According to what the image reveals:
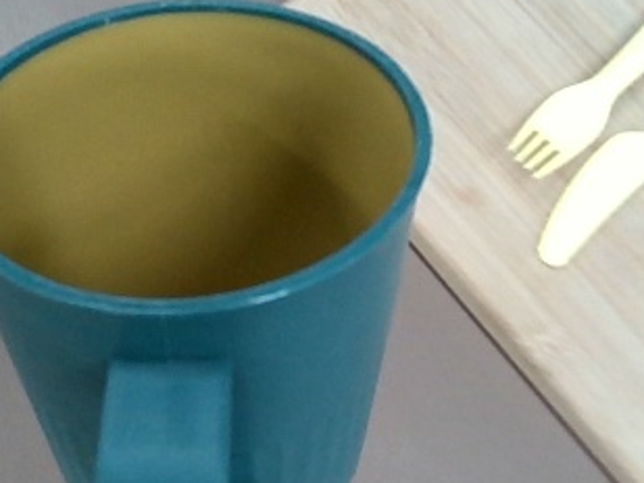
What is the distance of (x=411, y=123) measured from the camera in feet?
0.447

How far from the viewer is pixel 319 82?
0.506 feet

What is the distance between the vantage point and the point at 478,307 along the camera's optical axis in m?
0.342

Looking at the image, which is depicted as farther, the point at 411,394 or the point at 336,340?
the point at 411,394

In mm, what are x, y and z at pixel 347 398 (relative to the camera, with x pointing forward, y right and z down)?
(141, 4, 28)

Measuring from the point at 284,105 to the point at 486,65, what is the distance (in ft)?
0.761

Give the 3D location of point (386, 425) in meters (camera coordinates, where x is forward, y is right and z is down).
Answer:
(0.329, 0.026, 0.075)

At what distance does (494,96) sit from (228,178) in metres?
0.222

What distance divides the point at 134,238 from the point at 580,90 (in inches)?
9.89

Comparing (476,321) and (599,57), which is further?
(599,57)

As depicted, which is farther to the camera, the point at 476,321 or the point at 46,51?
the point at 476,321

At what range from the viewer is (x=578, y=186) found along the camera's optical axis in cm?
35.5

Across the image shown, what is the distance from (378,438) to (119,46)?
8.56 inches

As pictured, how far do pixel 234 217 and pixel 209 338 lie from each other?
73mm

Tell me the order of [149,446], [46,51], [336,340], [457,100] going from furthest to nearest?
[457,100], [46,51], [336,340], [149,446]

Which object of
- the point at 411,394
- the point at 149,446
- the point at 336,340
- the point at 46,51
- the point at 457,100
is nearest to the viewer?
the point at 149,446

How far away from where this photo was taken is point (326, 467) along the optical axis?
15.2 centimetres

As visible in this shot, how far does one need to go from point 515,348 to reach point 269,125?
0.206 m

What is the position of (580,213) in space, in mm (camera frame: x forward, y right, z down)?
(351, 107, -11)

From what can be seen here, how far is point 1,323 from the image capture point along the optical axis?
0.409ft

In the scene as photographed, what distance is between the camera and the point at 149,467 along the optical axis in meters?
0.100

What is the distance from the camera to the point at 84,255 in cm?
17.0

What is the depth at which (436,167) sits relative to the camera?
1.158 feet
